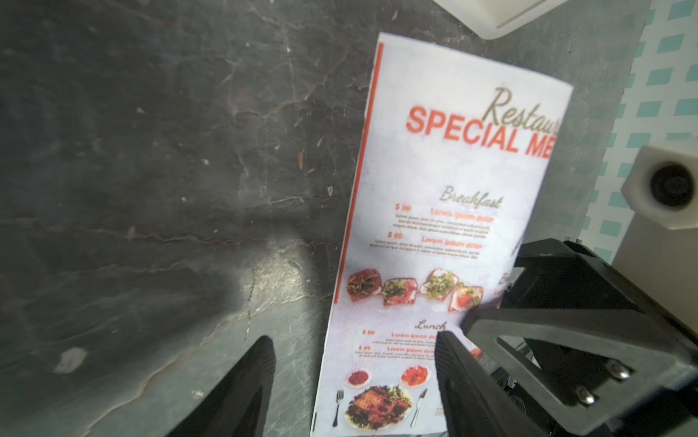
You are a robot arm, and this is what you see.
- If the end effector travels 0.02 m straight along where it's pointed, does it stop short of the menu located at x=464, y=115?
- Yep.
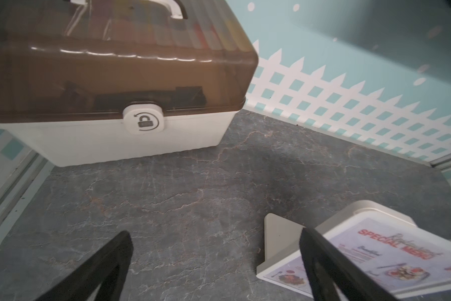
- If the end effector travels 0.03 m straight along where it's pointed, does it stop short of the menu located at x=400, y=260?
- Yep.
